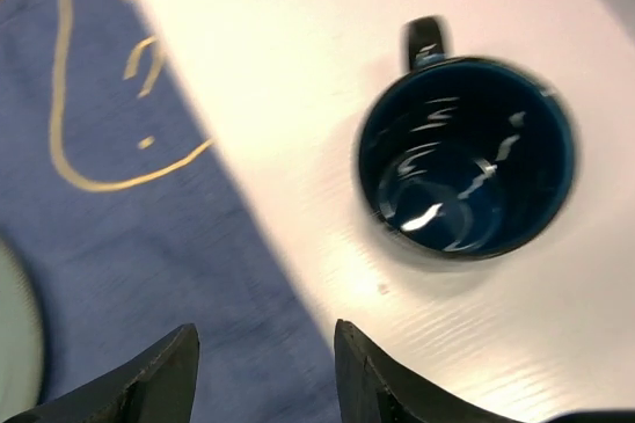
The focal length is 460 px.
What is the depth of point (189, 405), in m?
0.131
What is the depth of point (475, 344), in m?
0.260
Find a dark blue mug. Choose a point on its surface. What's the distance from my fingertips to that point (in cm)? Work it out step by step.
Where the fingertips would meet: pixel (265, 335), depth ≈ 14.9 cm
Dark blue mug: pixel (466, 157), depth ≈ 25.6 cm
Ahead = object depth - fingertip depth = 25.6 - 14.9 = 10.7 cm
Right of the fingertips ≈ 10.9 cm
Down from the fingertips ≈ -8.6 cm
Distance = √(ahead² + right² + down²) = √(10.7² + 10.9² + (-8.6)²) = 17.5 cm
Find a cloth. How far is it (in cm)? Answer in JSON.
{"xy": [82, 214], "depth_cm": 31.3}
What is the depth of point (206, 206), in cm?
29.7
